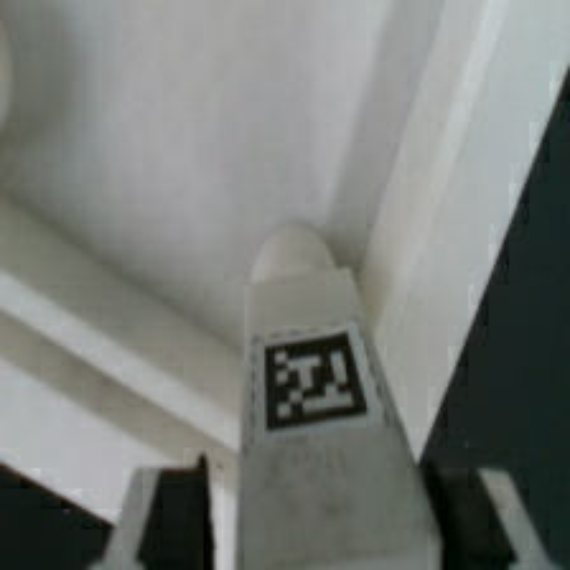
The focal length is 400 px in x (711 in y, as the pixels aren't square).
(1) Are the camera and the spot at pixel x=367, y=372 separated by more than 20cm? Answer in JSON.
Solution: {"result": false}
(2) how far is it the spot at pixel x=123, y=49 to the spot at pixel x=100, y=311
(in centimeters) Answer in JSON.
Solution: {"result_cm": 4.5}
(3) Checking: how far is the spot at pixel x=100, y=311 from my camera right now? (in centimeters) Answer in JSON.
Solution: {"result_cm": 11.8}
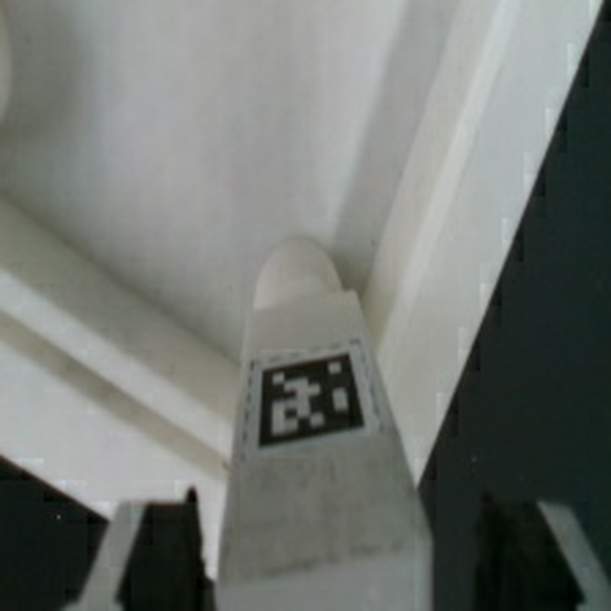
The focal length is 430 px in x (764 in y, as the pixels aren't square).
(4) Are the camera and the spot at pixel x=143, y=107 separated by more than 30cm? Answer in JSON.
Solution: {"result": false}
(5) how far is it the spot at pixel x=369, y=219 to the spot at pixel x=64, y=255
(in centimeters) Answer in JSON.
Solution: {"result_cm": 9.7}
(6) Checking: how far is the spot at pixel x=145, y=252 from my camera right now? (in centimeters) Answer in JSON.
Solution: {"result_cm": 14.0}
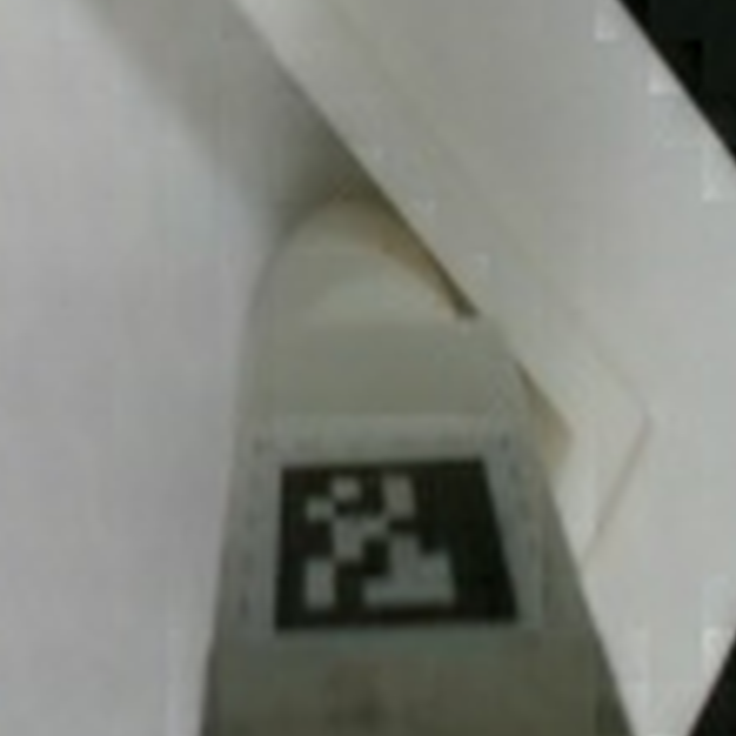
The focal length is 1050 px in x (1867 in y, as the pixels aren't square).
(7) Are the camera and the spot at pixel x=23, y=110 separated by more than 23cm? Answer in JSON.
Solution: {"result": false}
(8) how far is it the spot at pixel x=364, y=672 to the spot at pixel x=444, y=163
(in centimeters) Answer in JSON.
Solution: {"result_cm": 6.3}
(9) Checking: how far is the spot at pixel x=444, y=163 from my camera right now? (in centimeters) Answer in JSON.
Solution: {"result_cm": 13.2}
